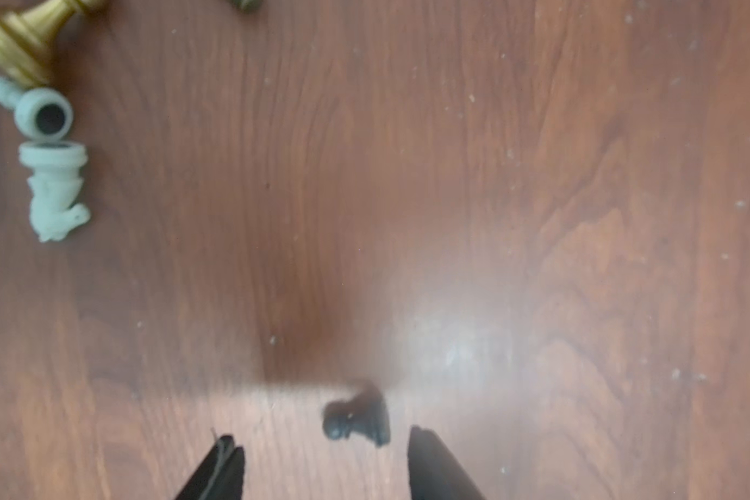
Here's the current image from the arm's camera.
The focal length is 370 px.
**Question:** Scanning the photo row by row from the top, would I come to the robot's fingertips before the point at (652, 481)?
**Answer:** yes

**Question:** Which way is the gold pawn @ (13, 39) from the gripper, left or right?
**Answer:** left

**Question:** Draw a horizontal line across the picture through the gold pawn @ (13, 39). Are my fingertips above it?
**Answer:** no

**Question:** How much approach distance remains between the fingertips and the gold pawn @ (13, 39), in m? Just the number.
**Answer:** 0.056

